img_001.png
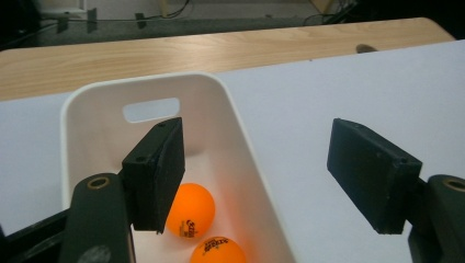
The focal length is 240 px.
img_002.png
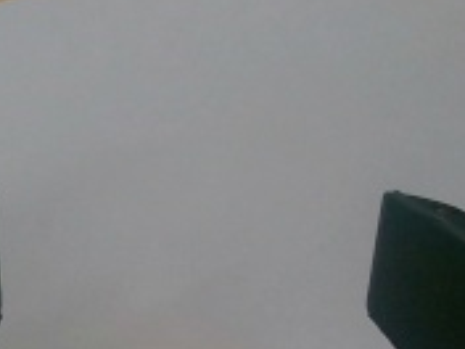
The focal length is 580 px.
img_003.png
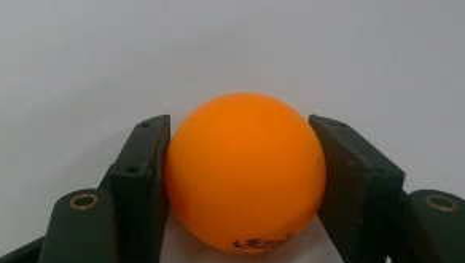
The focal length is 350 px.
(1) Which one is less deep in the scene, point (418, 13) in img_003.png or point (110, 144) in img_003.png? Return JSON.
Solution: {"value": "point (110, 144) in img_003.png"}
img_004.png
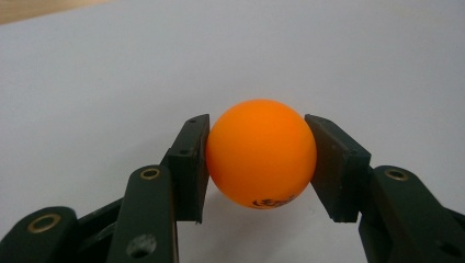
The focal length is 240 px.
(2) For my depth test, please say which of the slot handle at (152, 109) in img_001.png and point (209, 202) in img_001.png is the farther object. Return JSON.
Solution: {"value": "slot handle at (152, 109) in img_001.png"}
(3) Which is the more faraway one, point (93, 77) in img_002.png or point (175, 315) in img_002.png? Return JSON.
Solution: {"value": "point (93, 77) in img_002.png"}
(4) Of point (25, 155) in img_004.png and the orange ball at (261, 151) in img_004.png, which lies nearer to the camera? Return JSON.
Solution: {"value": "orange ball at (261, 151) in img_004.png"}
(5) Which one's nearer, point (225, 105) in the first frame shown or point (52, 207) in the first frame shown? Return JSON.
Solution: {"value": "point (225, 105) in the first frame shown"}
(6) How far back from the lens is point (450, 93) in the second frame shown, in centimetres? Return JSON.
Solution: {"value_cm": 29.1}
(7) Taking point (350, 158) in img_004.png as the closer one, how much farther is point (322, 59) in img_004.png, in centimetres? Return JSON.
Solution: {"value_cm": 13.6}
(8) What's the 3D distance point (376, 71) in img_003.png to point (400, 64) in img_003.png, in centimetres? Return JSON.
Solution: {"value_cm": 1.1}
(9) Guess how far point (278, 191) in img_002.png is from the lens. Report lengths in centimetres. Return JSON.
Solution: {"value_cm": 22.3}
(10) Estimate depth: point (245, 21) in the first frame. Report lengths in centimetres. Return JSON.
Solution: {"value_cm": 154.5}
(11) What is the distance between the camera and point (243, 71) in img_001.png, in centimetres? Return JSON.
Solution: {"value_cm": 31.4}
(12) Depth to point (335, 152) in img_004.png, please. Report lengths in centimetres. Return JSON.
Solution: {"value_cm": 7.9}
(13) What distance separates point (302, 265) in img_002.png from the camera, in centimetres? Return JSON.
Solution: {"value_cm": 20.1}
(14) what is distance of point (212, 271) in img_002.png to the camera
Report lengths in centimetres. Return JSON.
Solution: {"value_cm": 19.0}
